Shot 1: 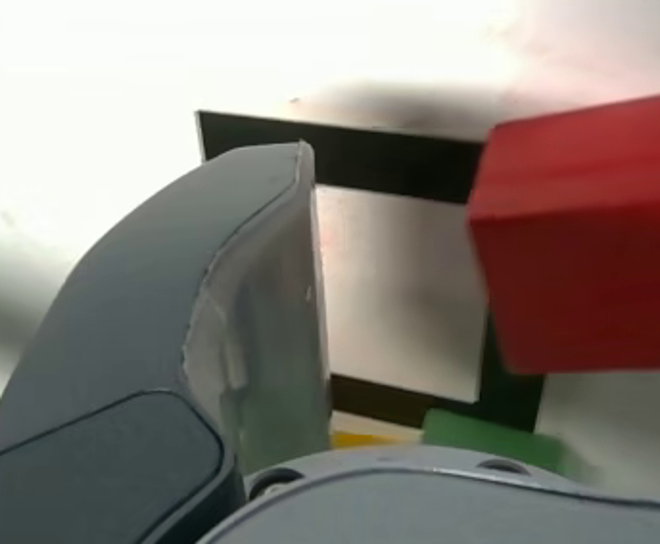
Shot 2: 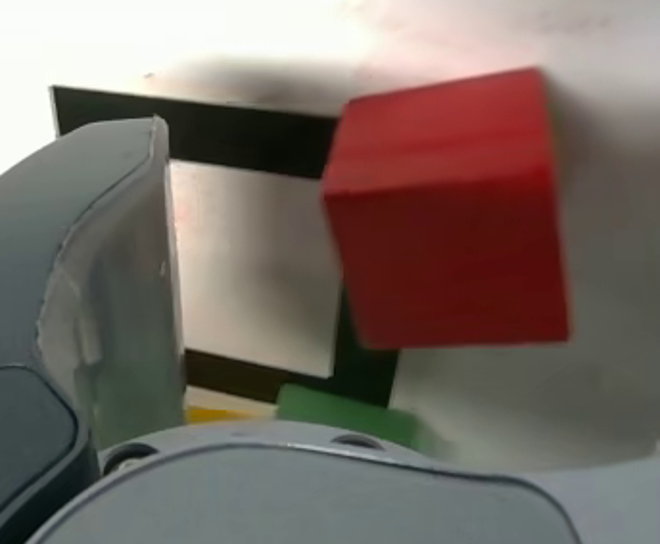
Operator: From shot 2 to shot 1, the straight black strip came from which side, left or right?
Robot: left
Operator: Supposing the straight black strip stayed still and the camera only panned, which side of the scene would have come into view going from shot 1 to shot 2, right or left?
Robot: right
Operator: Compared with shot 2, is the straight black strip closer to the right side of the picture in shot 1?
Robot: yes
